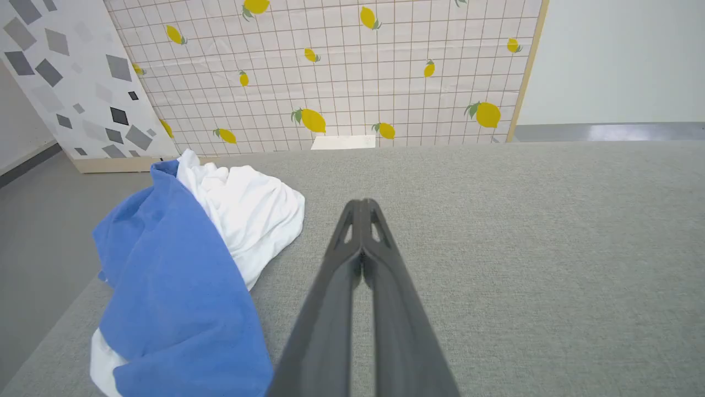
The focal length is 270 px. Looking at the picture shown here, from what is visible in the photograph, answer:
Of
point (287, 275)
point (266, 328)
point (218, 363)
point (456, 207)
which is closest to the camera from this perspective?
point (218, 363)

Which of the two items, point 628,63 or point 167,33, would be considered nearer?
point 167,33

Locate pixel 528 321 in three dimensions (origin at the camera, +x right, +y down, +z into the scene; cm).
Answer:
(13.3, 10.1, 19.6)

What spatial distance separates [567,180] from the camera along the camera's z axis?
0.324 m

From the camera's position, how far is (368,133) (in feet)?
3.100

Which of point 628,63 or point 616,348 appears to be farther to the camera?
point 628,63

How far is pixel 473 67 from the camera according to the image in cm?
79.2

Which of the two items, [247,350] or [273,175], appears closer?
[247,350]

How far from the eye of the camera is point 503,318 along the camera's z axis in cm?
20.0

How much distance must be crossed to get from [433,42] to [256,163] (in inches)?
24.69

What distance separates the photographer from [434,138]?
0.938 metres

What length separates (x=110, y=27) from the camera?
2.554ft

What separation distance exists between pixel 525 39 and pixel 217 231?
911 mm

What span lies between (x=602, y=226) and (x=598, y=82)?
104.1 cm

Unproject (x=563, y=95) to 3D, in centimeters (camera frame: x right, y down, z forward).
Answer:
(79.8, -34.5, 98.7)

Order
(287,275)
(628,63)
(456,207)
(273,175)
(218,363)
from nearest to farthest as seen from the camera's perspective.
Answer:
(218,363), (287,275), (456,207), (273,175), (628,63)

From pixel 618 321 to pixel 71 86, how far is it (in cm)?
147.0

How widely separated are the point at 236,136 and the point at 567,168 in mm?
978

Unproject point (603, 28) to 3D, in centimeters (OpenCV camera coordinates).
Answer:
(83.9, -52.7, 84.7)

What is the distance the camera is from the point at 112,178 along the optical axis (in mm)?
1132

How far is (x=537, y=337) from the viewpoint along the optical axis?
0.615 ft

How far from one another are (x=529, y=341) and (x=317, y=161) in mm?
331

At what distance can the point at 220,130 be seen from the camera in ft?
3.212
